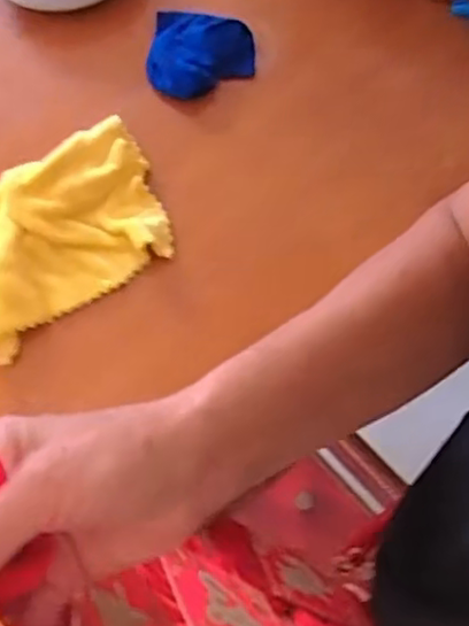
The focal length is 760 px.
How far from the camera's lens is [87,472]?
302mm

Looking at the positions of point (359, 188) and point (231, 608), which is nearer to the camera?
point (231, 608)

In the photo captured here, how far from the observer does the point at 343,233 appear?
79.3 centimetres

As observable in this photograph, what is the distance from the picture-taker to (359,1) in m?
0.88

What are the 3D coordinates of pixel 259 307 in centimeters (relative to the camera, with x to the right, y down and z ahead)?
(2.6, -0.7, 77.7)

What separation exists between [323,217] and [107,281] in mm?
234

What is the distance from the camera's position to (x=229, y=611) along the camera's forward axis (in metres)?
0.58

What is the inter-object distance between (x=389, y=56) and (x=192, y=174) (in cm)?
27.9

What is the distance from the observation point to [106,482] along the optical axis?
0.30 meters

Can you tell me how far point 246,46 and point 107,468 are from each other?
663mm

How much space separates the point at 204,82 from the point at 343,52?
173 mm

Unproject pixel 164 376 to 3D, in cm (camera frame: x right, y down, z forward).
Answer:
(-6.8, 6.1, 76.8)

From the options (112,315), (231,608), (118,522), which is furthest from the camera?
(112,315)

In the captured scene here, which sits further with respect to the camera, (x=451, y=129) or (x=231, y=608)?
(x=451, y=129)

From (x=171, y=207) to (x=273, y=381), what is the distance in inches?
18.81

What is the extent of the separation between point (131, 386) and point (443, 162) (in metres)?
0.40

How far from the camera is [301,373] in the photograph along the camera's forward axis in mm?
351

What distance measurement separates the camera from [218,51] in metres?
0.84

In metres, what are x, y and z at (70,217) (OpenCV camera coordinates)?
(-0.163, -0.097, 0.766)

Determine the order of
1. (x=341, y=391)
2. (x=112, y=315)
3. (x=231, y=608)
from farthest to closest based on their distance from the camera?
(x=112, y=315) → (x=231, y=608) → (x=341, y=391)

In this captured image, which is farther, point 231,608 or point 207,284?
point 207,284

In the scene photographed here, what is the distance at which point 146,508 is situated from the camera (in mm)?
312

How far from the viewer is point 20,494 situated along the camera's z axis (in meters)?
0.29
